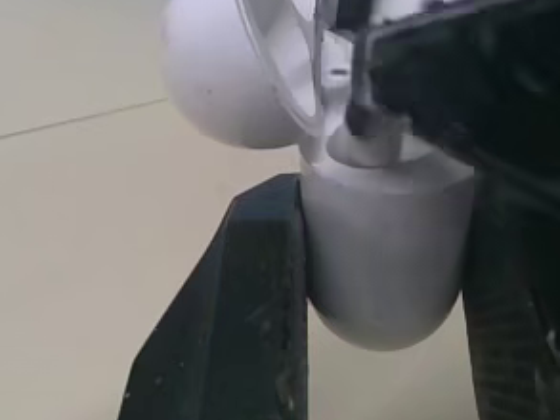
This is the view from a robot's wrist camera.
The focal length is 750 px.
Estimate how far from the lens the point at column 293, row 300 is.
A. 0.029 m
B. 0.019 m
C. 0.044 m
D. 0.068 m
D
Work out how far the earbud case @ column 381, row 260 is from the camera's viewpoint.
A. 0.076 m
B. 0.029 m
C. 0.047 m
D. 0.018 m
A
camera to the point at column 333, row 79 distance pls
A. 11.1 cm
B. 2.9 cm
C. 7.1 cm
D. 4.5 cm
C
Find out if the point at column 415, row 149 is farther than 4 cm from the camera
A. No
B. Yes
B
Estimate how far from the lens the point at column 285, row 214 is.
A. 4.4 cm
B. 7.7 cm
B
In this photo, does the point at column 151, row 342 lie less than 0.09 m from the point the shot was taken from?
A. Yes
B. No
A
